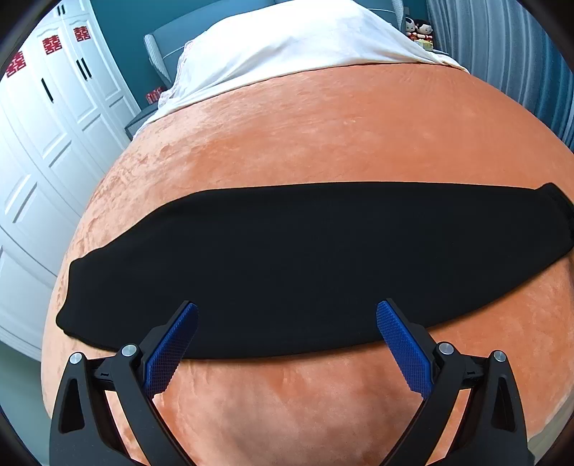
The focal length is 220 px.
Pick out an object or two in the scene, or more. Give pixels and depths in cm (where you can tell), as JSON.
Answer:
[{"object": "orange blanket", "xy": [323, 136], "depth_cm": 36.7}, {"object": "white sheet", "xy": [287, 47]}]

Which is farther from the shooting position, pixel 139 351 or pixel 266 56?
pixel 266 56

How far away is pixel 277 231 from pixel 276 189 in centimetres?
6.2

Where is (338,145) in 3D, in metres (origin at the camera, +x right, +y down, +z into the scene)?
(0.084, -0.159, 0.340)

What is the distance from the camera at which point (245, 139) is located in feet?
1.414

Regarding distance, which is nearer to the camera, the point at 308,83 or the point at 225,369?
the point at 225,369

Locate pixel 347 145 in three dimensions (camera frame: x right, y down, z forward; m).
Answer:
(0.098, -0.158, 0.335)

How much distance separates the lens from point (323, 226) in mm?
231

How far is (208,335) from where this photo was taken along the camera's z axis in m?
0.191

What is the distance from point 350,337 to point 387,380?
2.03 inches

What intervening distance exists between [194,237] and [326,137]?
278 mm

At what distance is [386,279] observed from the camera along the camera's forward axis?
0.185 metres

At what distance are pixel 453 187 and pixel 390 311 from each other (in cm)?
22.5

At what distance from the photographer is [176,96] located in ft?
3.092

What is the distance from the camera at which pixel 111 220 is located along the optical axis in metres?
0.395

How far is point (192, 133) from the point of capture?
547 mm

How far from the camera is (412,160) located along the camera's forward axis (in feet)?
0.935

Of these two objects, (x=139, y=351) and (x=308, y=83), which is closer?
(x=139, y=351)
